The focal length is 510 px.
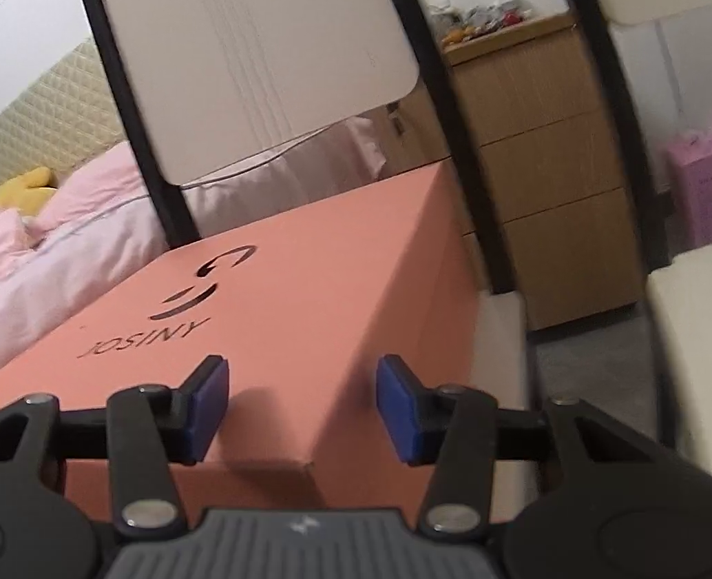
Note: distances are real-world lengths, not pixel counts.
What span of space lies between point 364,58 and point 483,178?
0.136 metres

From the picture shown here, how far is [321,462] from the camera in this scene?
0.118m

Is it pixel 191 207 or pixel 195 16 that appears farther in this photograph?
pixel 191 207

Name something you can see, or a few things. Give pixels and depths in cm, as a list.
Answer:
- wooden dresser (541, 158): 79.4 cm

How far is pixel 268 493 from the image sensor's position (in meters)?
0.118

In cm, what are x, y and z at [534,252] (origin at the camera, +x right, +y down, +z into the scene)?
(31.7, -6.0, 87.1)

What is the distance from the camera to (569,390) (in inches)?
32.70

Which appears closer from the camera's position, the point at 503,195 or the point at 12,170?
the point at 503,195

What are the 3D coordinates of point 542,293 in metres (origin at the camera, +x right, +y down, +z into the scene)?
(0.345, 0.012, 0.905)

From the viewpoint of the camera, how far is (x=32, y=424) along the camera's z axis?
0.074 metres

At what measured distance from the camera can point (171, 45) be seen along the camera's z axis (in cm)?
43.9

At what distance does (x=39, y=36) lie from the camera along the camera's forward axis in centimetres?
132.2

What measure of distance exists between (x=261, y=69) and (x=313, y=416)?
0.378 metres

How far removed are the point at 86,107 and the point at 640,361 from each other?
153.1 centimetres

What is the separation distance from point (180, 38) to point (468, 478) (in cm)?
48.6

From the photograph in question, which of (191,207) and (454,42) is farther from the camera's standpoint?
(454,42)

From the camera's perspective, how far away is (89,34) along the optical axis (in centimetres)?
124.1

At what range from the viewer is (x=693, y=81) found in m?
0.912
